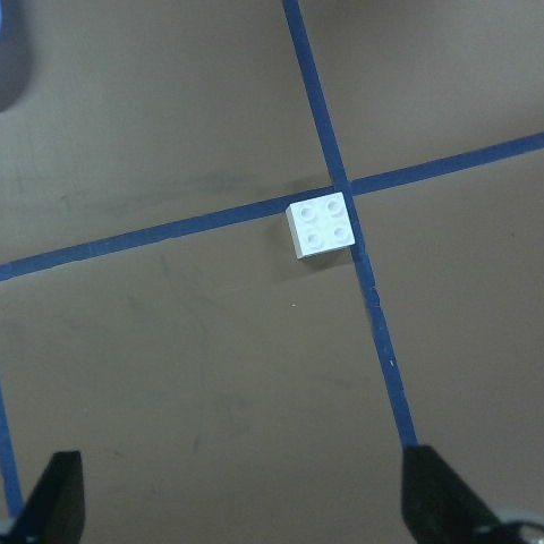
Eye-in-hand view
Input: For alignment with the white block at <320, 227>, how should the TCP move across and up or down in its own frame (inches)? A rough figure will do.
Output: Shift 2 inches to the right and 3 inches up.
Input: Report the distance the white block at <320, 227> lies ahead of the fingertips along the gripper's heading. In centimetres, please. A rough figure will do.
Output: 15 centimetres along the approach axis.
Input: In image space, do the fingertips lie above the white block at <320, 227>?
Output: No.
